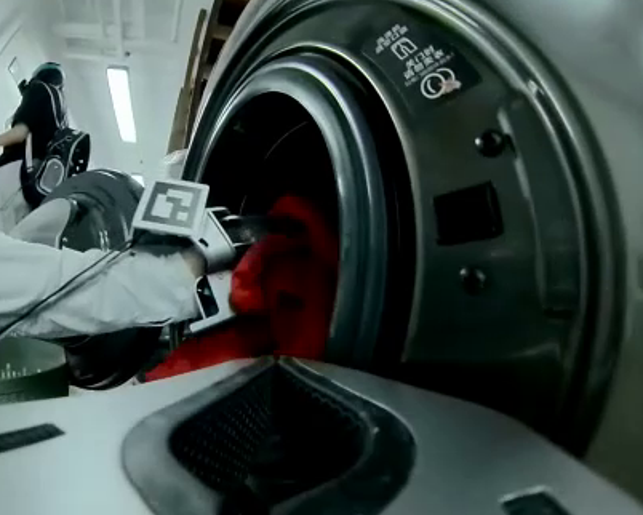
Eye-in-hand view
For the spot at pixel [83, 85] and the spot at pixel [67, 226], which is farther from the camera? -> The spot at pixel [83, 85].
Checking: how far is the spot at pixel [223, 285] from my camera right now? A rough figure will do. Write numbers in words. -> Two hundred twelve millimetres.
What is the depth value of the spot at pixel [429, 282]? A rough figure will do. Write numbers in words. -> Eighty-two millimetres.
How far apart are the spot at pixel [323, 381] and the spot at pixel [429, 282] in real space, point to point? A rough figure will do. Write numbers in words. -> Fifty-three millimetres.
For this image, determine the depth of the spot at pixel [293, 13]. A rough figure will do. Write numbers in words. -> One hundred thirty-four millimetres.
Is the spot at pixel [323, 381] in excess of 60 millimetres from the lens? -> Yes.
